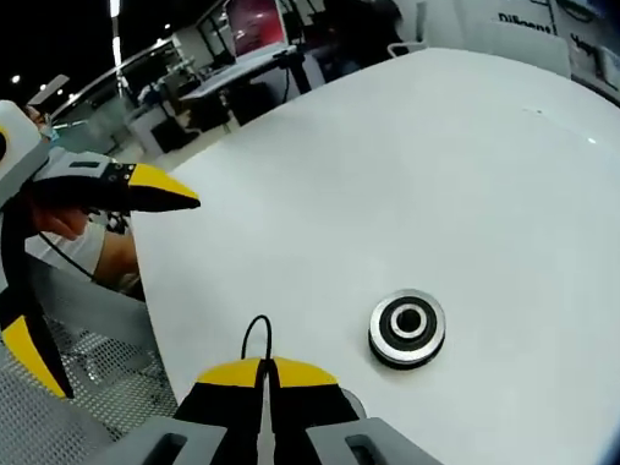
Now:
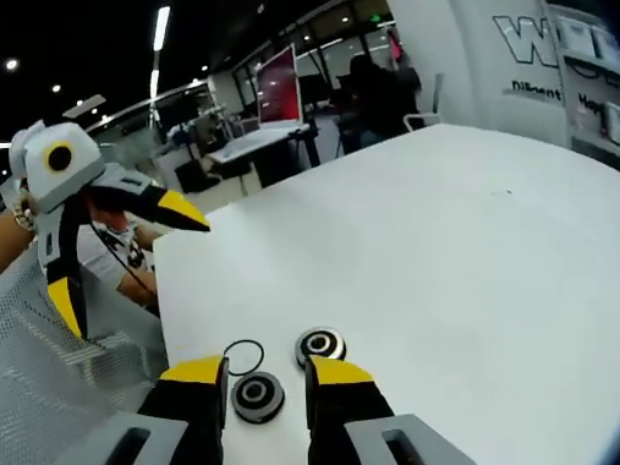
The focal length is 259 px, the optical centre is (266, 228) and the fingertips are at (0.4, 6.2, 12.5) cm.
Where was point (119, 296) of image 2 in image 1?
[94, 286]
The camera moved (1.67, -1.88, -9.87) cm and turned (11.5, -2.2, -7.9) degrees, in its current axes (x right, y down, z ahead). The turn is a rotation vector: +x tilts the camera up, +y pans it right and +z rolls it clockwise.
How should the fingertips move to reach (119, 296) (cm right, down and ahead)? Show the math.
Match in image 1: (94, 286)
Lens distortion: too large to triangulate
Estimated depth ≈ 29.1 cm
Right of the camera ≈ -19.2 cm
Down from the camera ≈ 8.9 cm
Offset = (right, down, depth) − fingertips = (-19.2, 8.9, 29.1) − (0.4, 6.2, 12.5) = (-19.6, 2.7, 16.6) cm
Between the fingers? no
